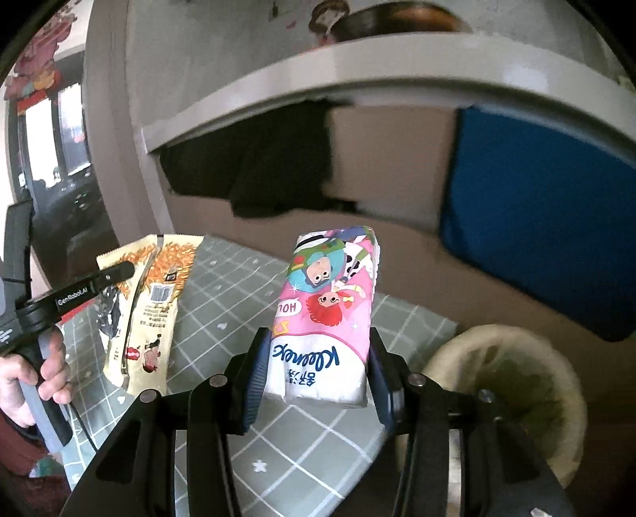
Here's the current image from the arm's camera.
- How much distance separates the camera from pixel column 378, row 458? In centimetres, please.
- approximately 19.0 cm
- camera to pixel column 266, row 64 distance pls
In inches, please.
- approximately 32.2 in
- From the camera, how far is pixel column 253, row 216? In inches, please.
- approximately 18.7 in
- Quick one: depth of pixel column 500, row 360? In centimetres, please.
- approximately 23.0 cm
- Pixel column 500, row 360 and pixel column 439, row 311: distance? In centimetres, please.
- approximately 11.9 cm
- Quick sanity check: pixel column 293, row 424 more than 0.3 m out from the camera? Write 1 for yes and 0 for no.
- 0
